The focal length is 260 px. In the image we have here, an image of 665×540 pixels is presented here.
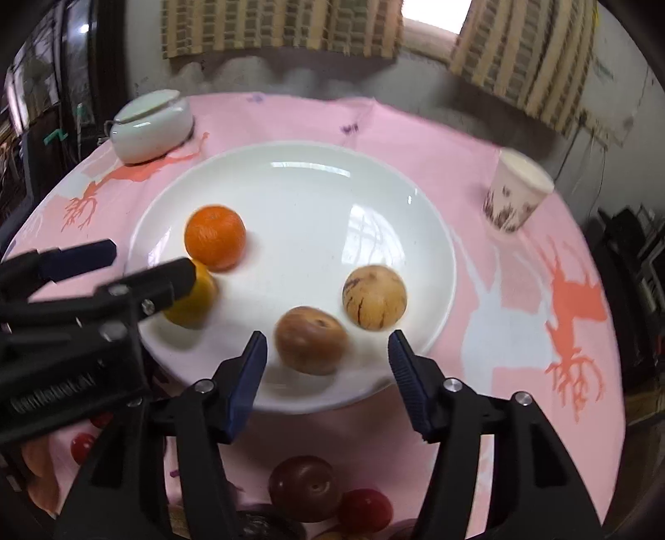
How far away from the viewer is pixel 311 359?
12.8cm

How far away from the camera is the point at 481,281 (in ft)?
0.66

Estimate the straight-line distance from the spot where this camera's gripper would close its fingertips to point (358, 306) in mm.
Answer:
30

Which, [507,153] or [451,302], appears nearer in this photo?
[451,302]

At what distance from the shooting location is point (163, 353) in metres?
0.12

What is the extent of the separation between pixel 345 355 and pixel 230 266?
0.11m

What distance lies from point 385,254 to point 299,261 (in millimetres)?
69

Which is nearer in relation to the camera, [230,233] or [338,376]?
[338,376]

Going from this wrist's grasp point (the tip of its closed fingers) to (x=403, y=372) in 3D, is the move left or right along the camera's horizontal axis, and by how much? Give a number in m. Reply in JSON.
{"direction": "right", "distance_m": 0.029}

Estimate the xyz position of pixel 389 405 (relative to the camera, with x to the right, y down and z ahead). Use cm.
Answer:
(3.8, 8.4, 14.1)

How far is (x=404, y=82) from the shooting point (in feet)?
2.14

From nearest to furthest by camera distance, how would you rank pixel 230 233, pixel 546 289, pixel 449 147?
pixel 230 233
pixel 546 289
pixel 449 147

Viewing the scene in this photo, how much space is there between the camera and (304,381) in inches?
5.26

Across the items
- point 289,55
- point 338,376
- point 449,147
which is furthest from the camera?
point 289,55

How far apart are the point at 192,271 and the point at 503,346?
0.726ft

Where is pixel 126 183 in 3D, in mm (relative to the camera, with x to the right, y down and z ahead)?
(-266, -115, 242)

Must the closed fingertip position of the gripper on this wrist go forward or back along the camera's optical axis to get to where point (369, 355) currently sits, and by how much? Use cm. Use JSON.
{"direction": "forward", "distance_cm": 2.0}

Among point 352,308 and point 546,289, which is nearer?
point 352,308

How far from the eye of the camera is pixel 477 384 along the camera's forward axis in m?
0.15

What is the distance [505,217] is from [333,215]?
0.18 metres

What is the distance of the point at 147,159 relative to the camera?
0.27 metres

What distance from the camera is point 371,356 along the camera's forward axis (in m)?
0.15

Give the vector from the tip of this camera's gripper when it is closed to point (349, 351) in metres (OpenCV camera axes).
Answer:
(0.012, 0.013, 0.024)

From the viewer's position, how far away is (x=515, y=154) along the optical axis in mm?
209

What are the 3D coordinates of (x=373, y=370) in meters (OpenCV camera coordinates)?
(0.025, 0.056, 0.135)

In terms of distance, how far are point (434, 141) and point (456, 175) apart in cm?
9.4

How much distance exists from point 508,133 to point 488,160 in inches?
22.69
